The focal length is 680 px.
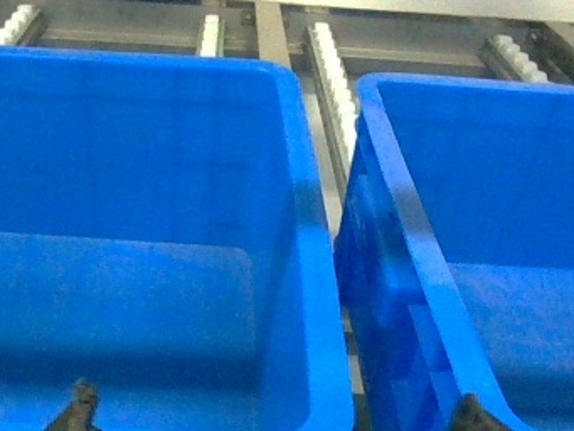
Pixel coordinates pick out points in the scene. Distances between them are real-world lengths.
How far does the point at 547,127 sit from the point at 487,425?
458 millimetres

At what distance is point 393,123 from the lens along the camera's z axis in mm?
497

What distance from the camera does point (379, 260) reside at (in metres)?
0.350

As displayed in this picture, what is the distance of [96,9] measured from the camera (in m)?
1.054

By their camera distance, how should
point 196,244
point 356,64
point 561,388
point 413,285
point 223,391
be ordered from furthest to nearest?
point 356,64
point 196,244
point 561,388
point 223,391
point 413,285

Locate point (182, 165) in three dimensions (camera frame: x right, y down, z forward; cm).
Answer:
(-7.9, -3.6, 50.4)

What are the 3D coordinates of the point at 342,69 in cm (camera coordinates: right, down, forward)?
(7.1, -19.2, 93.7)

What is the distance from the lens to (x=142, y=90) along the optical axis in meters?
0.466

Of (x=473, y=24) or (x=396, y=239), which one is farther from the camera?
(x=473, y=24)

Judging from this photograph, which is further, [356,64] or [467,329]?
[356,64]

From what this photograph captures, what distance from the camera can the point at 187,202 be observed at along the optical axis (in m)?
0.524

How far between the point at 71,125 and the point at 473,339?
0.327 m

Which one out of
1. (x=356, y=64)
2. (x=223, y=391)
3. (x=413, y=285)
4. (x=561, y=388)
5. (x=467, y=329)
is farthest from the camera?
(x=356, y=64)

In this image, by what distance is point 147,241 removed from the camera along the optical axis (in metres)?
0.543

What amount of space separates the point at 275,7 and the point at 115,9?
9.78 inches

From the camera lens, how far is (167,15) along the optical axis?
106.9 cm

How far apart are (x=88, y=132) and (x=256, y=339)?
0.192m

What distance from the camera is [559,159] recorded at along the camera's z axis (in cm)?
52.9

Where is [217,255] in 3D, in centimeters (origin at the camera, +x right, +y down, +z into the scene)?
(-5.6, 3.3, 54.0)

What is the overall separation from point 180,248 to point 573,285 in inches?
12.65

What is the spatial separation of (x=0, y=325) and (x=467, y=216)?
364mm

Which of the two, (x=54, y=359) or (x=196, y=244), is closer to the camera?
(x=54, y=359)

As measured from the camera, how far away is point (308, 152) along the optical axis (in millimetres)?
385
